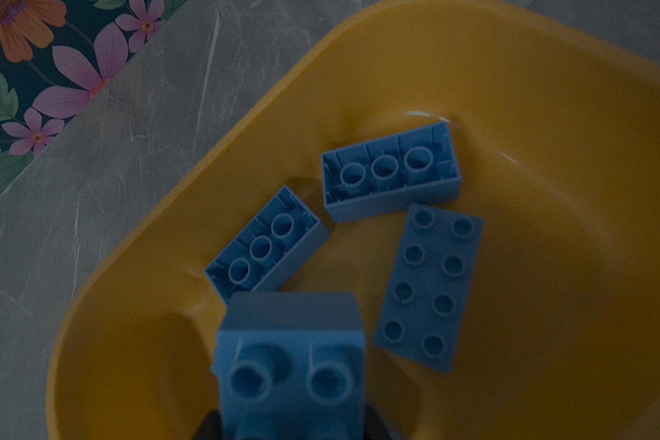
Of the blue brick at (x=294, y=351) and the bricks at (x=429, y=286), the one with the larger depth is the bricks.
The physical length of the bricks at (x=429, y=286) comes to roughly 6.3 centimeters.
